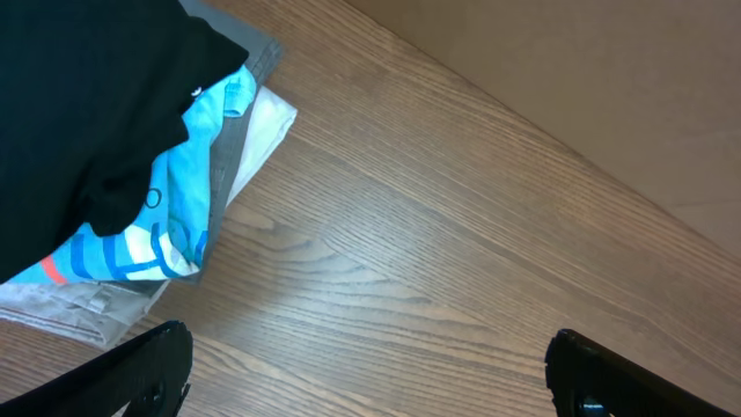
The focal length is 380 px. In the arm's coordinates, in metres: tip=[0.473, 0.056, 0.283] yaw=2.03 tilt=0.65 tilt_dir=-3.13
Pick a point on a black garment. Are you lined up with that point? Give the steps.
Black garment: pixel (107, 59)
Spot straight below the gripper: (277, 277)
Offset right in the image ≈ -0.116 m
Offset up in the image ≈ 0.136 m
Image right, in the arm's axes = (cos(yaw), sin(yaw)) = (cos(2.03), sin(2.03)) = (-0.443, 0.896)
Image up, in the arm's axes = (-sin(yaw), cos(yaw)) = (-0.896, -0.443)
Move = offset right * image right + offset up * image up = -0.116 * (-0.443, 0.896) + 0.136 * (-0.896, -0.443) = (-0.070, -0.164) m
Goal = tip + move = (0.473, 0.056) + (-0.070, -0.164) = (0.403, -0.108) m
Distance to move = sqrt((-0.070)^2 + (-0.164)^2) = 0.178 m
Lined up (within 0.02 m)? 0.178 >= 0.02, so no
